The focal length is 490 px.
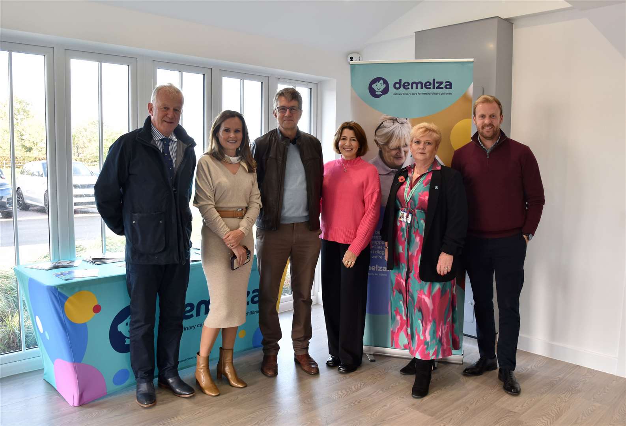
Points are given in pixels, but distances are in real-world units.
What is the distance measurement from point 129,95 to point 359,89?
1.56 meters

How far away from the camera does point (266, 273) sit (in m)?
2.97

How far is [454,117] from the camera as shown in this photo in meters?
3.13

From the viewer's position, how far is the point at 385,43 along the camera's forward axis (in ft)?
14.1

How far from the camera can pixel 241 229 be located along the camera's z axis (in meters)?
2.65

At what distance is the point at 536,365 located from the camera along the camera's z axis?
3260 mm

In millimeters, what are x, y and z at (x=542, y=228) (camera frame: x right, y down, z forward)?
(1627, 113, 3451)

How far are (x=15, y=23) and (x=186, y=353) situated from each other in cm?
213

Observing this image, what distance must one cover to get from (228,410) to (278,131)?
1.59 metres

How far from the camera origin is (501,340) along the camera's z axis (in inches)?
114

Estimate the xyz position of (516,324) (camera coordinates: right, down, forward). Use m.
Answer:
(1.20, 0.66, 2.86)

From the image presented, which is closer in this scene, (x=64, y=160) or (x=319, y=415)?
(x=319, y=415)

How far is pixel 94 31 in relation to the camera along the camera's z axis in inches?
117

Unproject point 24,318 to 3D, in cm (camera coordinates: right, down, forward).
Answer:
(-181, 66, 304)

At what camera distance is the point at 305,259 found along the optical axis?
3.00m

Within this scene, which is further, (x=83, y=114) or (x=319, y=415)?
(x=83, y=114)

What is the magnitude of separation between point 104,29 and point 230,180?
1322 millimetres

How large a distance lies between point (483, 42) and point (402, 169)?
4.29ft

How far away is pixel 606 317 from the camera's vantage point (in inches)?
126

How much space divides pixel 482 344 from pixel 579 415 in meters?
0.66
